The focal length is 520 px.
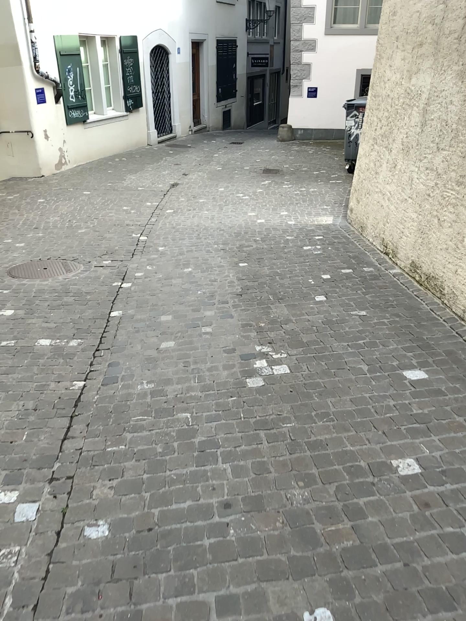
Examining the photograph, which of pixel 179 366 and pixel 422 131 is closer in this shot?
pixel 179 366

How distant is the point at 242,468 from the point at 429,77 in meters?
3.46

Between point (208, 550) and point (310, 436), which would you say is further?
point (310, 436)

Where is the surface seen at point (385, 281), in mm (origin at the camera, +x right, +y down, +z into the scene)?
(1344, -195, 4504)

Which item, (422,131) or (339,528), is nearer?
(339,528)

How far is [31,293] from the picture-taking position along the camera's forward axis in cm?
457

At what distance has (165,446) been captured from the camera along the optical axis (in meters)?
2.43

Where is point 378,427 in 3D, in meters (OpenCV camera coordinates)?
(0.71, 0.59, 2.48)

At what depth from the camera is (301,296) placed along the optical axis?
14.0 feet

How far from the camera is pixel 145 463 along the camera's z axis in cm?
231

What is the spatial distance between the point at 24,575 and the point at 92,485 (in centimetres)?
47

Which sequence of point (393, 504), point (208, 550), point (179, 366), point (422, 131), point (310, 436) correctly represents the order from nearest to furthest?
point (208, 550) → point (393, 504) → point (310, 436) → point (179, 366) → point (422, 131)

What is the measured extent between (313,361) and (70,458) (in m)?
1.52

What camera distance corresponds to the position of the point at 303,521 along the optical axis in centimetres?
192

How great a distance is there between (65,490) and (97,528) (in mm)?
297

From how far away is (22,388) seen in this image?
2994 millimetres

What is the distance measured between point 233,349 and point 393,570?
1859 mm

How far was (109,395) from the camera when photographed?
2912 mm

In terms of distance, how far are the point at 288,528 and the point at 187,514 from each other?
0.39 metres

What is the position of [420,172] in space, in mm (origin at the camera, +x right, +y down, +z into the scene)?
(1561, -1093, 4285)

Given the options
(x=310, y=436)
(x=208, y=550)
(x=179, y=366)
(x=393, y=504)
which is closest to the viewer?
(x=208, y=550)

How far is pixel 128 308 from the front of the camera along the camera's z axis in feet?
13.9

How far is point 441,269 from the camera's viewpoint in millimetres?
3848
